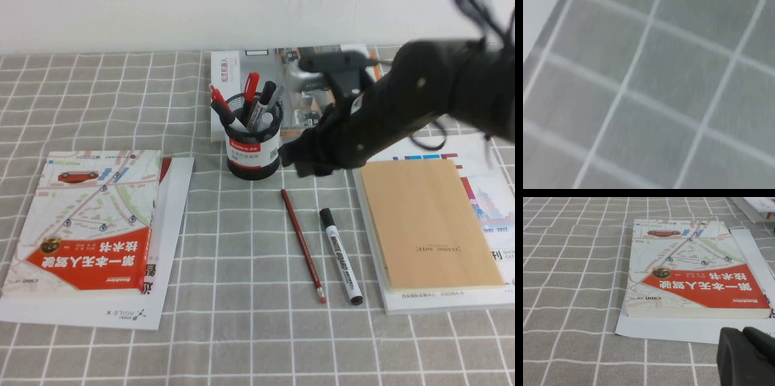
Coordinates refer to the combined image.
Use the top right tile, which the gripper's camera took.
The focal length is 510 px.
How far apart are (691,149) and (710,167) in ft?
0.042

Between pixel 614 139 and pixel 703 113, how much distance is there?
1.92 inches

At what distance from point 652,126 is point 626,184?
0.032 meters

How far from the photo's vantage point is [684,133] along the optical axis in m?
0.258

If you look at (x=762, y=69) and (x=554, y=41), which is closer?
(x=762, y=69)

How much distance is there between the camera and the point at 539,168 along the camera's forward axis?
282mm

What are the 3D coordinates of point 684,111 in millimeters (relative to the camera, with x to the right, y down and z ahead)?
(18, 9, 259)

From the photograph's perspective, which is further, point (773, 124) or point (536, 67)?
point (536, 67)

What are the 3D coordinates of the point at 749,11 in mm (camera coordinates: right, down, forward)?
(49, -41, 252)

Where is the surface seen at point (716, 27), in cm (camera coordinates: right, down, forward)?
(3.4, -3.4, 25.7)

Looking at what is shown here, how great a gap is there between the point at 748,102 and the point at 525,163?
123 mm

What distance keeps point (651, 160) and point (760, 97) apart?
0.064 m

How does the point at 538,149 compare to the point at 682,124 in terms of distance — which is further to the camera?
the point at 538,149

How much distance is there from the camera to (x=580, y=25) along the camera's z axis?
0.281 m

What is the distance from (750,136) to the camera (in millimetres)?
248

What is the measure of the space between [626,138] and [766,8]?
97 mm

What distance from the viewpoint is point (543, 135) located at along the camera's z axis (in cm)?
28.3

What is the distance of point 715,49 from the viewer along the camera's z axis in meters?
0.256

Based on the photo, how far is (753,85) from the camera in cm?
24.9

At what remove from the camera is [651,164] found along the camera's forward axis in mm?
263

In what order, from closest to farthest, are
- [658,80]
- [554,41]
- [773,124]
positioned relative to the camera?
[773,124] → [658,80] → [554,41]

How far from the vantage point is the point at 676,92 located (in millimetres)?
261

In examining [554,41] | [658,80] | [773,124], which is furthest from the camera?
[554,41]
